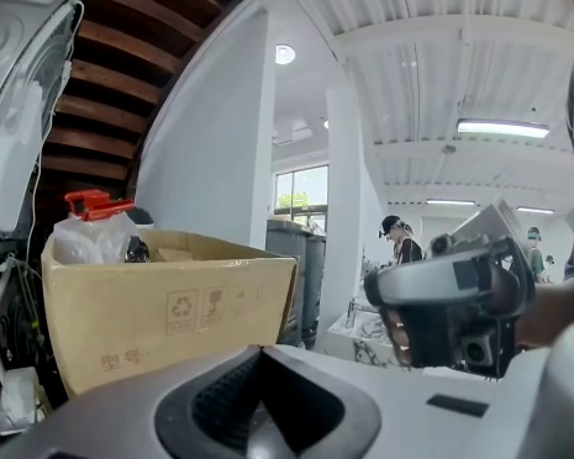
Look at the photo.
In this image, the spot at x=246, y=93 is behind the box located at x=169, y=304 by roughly 0.59 m.
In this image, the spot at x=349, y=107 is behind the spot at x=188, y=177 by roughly 0.47 m.
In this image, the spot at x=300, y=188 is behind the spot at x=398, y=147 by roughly 2.33 m.
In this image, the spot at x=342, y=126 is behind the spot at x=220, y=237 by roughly 0.70 m.
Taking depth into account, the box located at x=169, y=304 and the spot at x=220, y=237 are 0.58 m apart.
